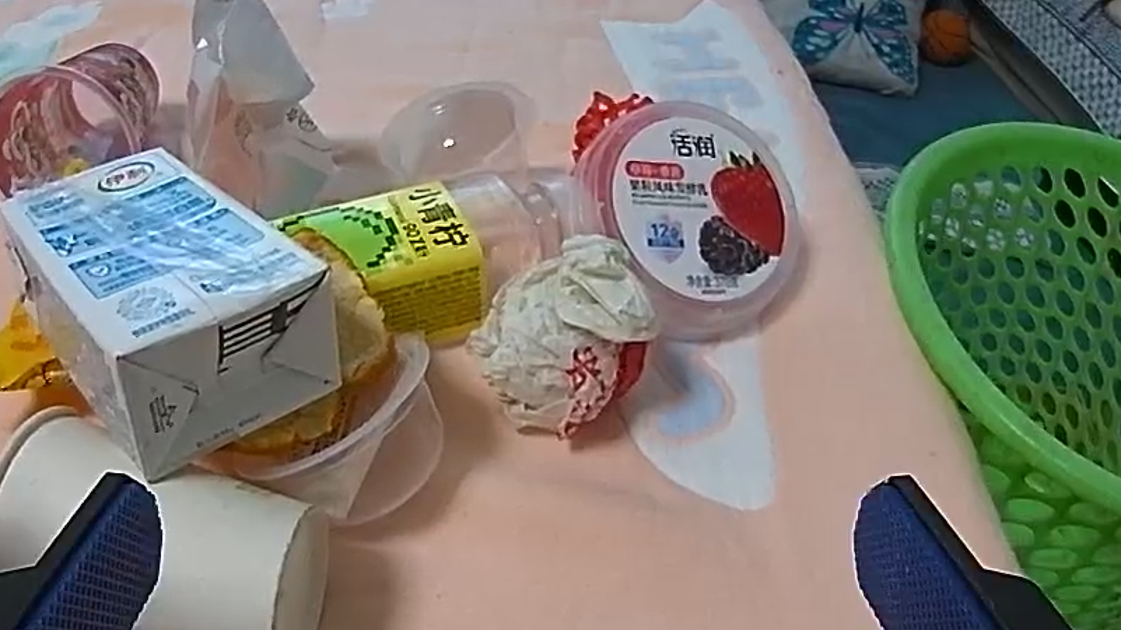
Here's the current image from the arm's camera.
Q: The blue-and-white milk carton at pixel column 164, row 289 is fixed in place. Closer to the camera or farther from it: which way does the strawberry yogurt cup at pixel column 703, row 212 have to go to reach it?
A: Closer
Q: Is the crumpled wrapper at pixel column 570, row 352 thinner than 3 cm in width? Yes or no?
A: No
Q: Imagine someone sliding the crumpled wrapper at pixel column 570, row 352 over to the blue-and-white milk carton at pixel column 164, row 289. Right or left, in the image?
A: Left
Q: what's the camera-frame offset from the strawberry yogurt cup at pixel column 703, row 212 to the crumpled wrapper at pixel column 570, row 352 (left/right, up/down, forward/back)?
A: 5.3 cm to the left / 4.5 cm down / 5.1 cm back
